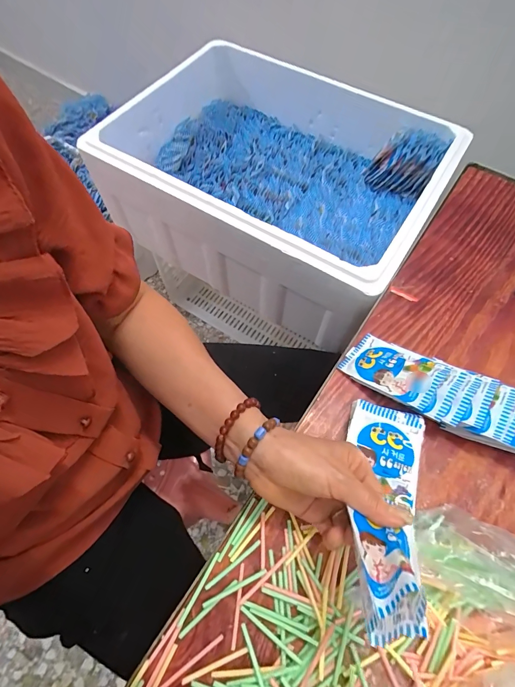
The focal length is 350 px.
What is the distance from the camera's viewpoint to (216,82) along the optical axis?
781 millimetres

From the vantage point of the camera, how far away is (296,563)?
0.32 m

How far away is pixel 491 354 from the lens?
42.8 centimetres

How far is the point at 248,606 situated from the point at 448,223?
0.56 m

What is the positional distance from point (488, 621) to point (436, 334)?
0.29m

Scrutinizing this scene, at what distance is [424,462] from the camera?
368 mm

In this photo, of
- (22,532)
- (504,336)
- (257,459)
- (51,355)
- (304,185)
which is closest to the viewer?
(51,355)

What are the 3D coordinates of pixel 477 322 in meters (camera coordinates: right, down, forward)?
(0.285, -0.027, 0.449)

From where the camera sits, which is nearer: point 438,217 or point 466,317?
point 466,317

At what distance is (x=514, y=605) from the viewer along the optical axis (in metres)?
0.27

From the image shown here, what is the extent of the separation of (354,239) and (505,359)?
1.092 ft

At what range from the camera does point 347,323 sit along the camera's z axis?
56.0 centimetres

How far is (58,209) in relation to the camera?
0.24 m

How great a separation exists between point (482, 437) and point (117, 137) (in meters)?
0.80

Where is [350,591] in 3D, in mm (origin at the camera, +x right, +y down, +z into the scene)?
(83, 222, 310)

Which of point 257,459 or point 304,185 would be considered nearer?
point 257,459

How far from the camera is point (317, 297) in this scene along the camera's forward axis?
54.2 cm

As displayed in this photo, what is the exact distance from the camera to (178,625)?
29.8 centimetres

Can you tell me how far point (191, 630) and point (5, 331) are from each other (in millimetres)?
287

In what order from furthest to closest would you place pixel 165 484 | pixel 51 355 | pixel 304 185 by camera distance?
pixel 304 185
pixel 165 484
pixel 51 355

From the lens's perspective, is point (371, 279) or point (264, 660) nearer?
point (264, 660)

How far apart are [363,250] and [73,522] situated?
0.59m

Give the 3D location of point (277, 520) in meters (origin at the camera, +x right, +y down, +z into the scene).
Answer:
(0.019, 0.174, 0.341)
